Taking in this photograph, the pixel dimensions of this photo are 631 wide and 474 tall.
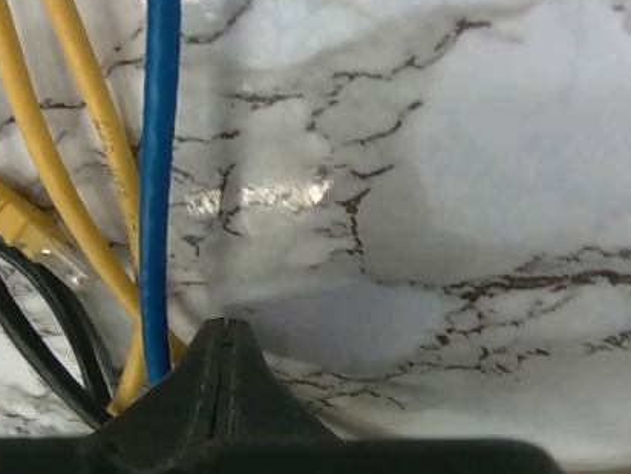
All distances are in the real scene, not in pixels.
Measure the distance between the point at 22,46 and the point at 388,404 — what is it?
120mm

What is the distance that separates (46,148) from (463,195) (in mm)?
90

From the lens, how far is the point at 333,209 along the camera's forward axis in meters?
0.13

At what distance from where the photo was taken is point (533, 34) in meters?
0.10

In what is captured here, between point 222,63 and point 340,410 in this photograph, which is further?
point 340,410

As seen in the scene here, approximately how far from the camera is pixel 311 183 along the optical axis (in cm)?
12.5

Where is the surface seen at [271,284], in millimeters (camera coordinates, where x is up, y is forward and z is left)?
(-11, 140, 10)

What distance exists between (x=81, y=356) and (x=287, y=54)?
10.8cm

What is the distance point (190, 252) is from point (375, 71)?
63 mm

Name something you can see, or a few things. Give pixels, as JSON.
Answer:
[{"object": "blue cable", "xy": [160, 112]}]

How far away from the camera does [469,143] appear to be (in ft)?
0.36

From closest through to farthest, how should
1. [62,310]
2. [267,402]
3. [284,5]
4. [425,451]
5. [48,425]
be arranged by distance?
[425,451]
[267,402]
[284,5]
[62,310]
[48,425]

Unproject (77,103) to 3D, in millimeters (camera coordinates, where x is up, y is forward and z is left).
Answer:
(31, 137, 56)

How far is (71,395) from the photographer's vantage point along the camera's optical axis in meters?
0.16

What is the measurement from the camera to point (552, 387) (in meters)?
0.13

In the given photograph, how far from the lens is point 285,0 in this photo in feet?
0.36

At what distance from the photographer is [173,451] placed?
0.07 metres

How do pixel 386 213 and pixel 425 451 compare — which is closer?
pixel 425 451
